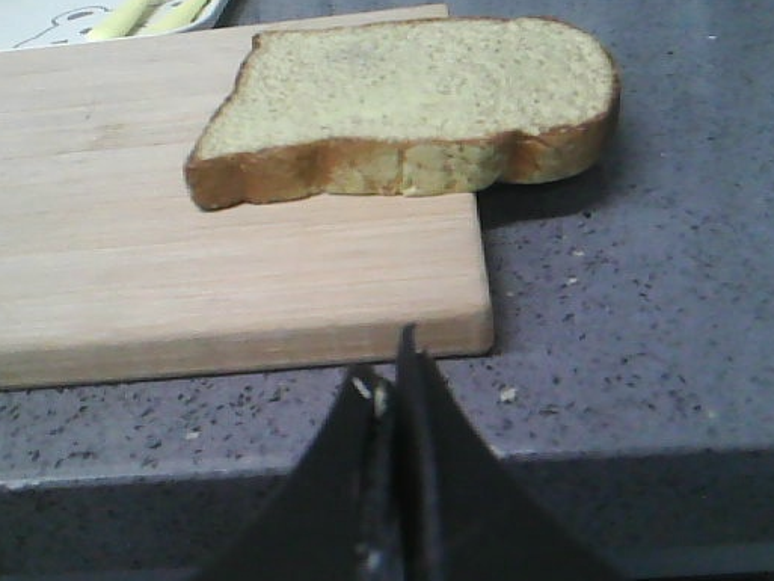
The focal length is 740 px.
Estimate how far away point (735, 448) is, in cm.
16.6
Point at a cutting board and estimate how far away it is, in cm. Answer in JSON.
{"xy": [62, 261], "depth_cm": 22.9}
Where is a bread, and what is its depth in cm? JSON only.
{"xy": [432, 104], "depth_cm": 25.3}
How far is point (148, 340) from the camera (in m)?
0.198
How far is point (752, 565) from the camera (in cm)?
18.5
